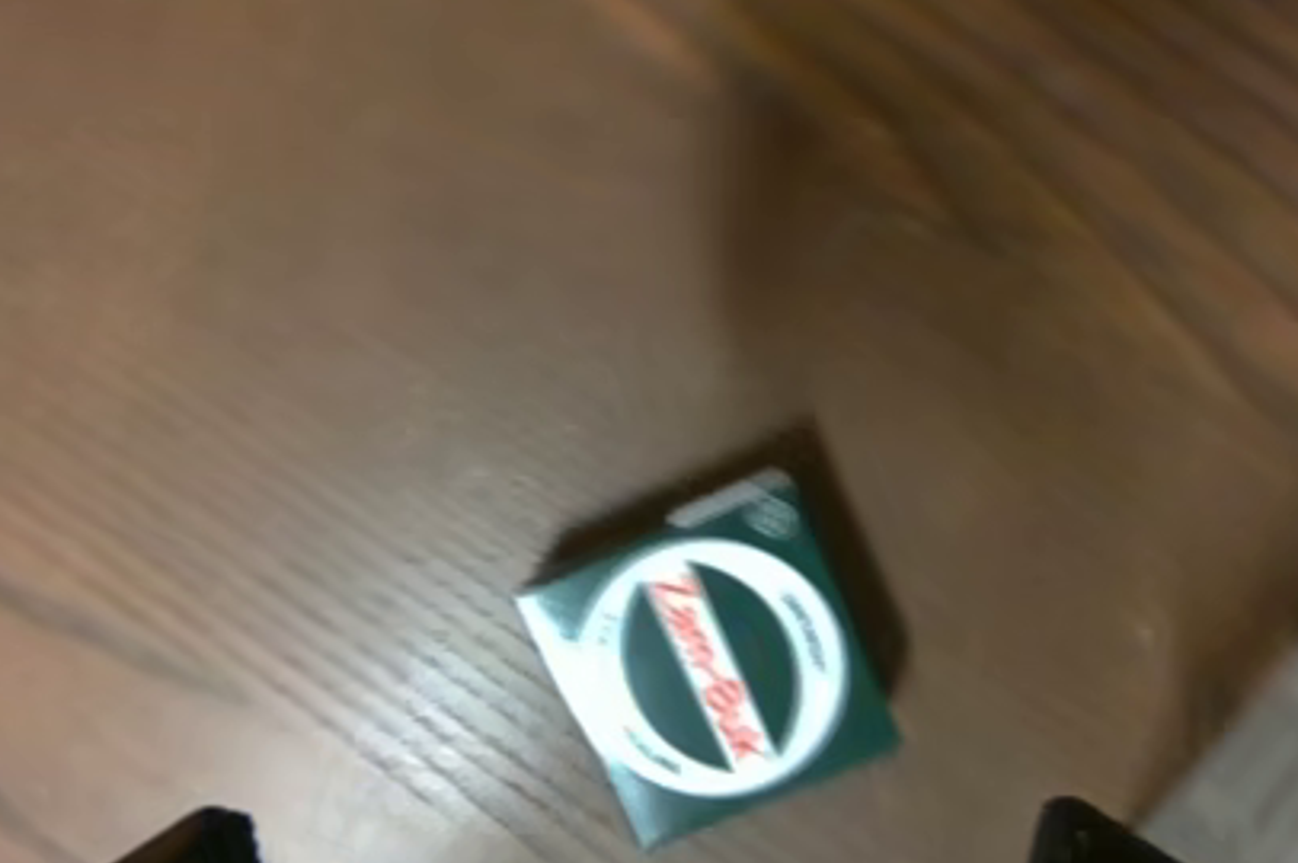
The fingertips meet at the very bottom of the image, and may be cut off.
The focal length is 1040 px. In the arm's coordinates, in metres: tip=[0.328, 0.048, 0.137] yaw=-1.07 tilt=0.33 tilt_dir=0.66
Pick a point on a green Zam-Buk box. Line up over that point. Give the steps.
Green Zam-Buk box: at (692, 631)
Where the gripper would land: (648, 578)
Gap right in the image ≈ 0.010 m
Gap up in the image ≈ -0.011 m
Image right, in the arm's axes = (cos(yaw), sin(yaw)) = (cos(-1.07), sin(-1.07)) = (0.480, -0.877)
Image up, in the arm's axes = (-sin(yaw), cos(yaw)) = (0.877, 0.480)
Move = gap right × image right + gap up × image up = 0.010 × (0.480, -0.877) + (-0.011) × (0.877, 0.480) = (-0.005, -0.014) m
Goal = tip + move = (0.328, 0.048) + (-0.005, -0.014) = (0.323, 0.034) m
Distance to move = √((-0.005)² + (-0.014)²) = 0.015 m
Lined up before the move (within 0.02 m)? 0.015 < 0.02, so yes
